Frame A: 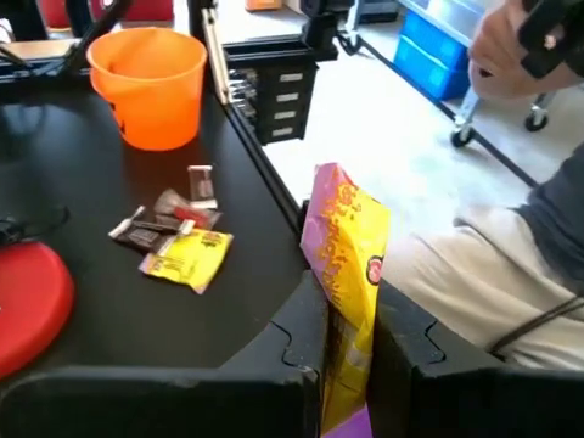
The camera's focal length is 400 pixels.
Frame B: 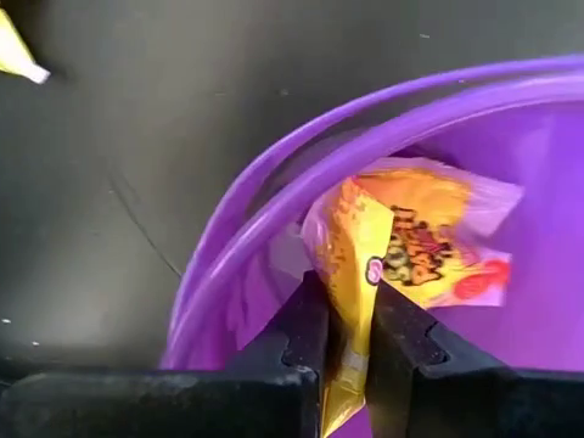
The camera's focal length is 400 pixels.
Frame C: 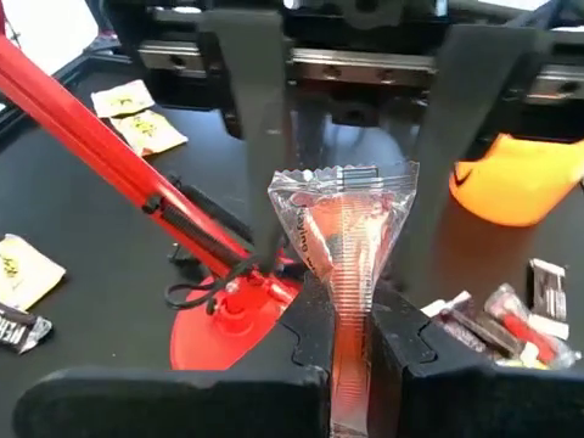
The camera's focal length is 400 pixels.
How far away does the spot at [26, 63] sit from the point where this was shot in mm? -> 182 mm
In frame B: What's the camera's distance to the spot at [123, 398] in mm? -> 35 mm
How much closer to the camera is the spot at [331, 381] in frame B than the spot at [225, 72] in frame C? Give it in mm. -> 55 mm
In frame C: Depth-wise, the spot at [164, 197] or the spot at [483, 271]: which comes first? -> the spot at [164, 197]
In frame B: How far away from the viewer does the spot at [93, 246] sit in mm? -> 177 mm
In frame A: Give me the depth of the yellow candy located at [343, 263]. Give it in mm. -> 84 mm
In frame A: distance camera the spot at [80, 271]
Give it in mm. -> 404 mm
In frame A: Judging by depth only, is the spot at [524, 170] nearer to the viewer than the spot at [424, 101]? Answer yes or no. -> yes
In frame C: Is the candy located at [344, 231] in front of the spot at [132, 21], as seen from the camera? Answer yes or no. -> yes
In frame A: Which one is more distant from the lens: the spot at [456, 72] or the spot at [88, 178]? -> the spot at [456, 72]
